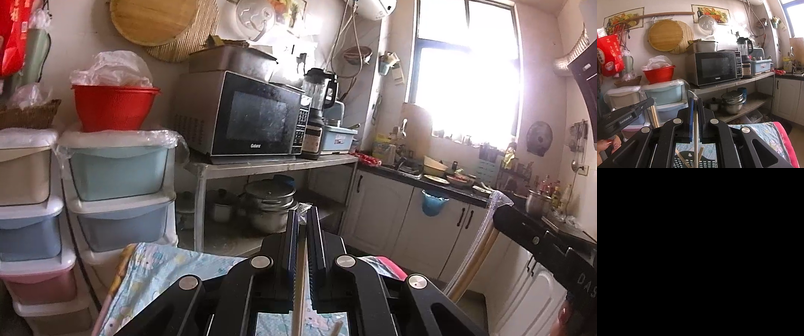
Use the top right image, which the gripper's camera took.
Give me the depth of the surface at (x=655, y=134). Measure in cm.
approximately 7.0 centimeters
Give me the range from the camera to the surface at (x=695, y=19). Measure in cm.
approximately 106.1 centimeters
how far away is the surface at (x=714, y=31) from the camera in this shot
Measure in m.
approximately 1.091 meters
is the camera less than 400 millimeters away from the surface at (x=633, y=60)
no
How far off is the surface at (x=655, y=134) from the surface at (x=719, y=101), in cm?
approximately 111.3 centimeters
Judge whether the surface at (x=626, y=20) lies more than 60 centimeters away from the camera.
yes
